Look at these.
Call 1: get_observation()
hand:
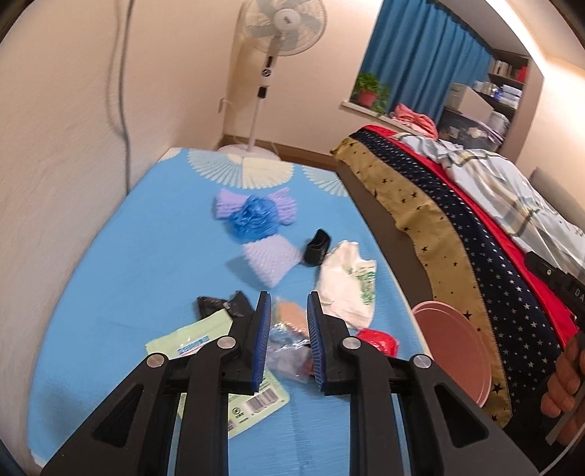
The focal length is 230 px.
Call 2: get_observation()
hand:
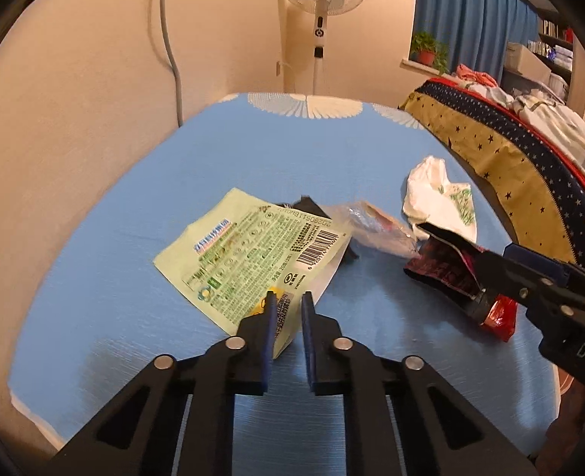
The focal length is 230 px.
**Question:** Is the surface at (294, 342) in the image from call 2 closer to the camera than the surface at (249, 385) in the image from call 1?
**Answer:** no

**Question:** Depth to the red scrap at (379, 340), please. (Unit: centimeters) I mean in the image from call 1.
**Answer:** 23.8 centimeters

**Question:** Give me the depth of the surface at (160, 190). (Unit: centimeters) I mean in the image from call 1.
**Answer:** 37.5 centimeters

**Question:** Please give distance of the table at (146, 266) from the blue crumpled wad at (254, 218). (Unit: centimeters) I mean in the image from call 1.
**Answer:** 17.6 centimeters

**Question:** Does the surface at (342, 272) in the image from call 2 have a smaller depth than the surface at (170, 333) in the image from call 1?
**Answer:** yes

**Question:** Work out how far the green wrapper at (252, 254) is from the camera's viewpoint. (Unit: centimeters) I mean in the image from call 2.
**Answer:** 16.2 centimeters

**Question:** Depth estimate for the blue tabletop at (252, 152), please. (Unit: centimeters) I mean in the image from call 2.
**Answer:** 27.7 centimeters

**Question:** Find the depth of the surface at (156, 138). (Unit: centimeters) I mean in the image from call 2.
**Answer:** 28.3 centimeters

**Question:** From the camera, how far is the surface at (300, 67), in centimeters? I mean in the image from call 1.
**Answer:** 119.4 centimeters

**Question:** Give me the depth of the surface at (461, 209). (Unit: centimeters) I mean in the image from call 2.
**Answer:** 20.7 centimeters

